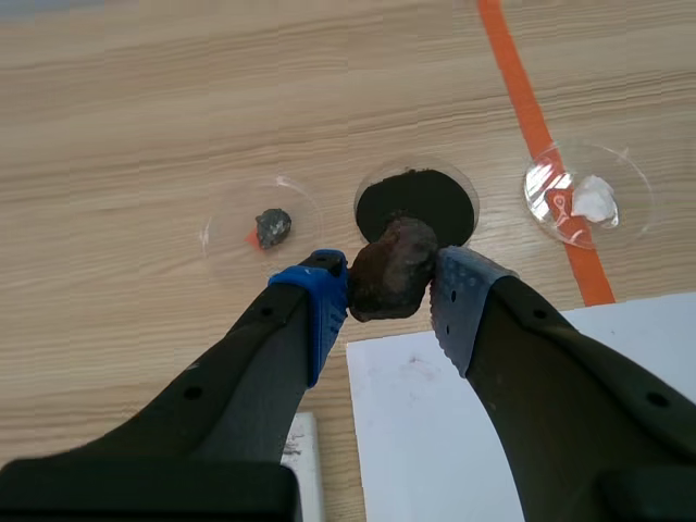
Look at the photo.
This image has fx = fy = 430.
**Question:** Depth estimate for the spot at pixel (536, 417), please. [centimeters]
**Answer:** 9.7 cm

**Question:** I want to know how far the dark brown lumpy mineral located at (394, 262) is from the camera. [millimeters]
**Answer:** 141 mm

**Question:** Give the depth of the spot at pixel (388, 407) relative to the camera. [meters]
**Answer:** 0.261 m

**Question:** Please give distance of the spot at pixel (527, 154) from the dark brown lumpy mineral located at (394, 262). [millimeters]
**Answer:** 239 mm

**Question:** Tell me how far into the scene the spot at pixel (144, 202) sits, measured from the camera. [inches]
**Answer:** 13.3 in

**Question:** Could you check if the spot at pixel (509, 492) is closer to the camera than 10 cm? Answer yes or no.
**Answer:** no

